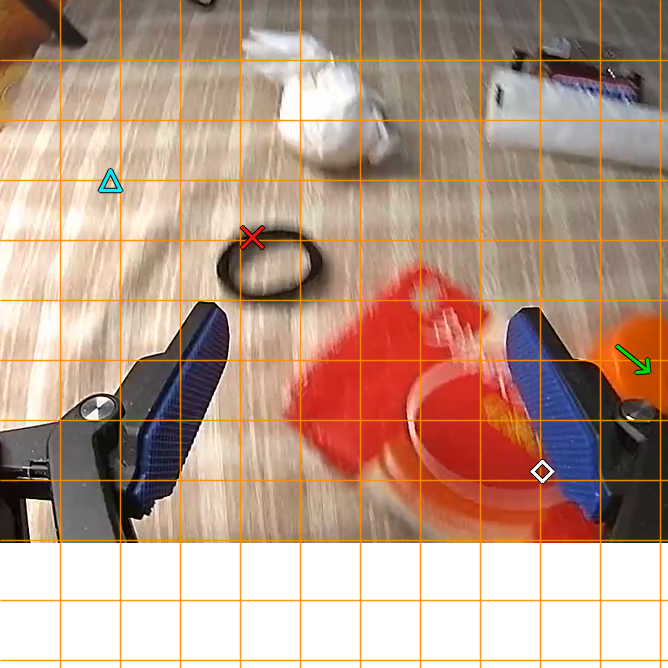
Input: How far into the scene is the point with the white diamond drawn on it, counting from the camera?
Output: It's 14.6cm away.
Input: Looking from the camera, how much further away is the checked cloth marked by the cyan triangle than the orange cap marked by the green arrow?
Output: The checked cloth marked by the cyan triangle is 5.2cm farther back.
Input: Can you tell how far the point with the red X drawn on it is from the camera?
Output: About 19.9cm.
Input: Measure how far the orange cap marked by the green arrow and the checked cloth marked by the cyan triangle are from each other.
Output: ~25.2cm
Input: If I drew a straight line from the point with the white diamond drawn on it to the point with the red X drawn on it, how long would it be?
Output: About 14.5cm apart.
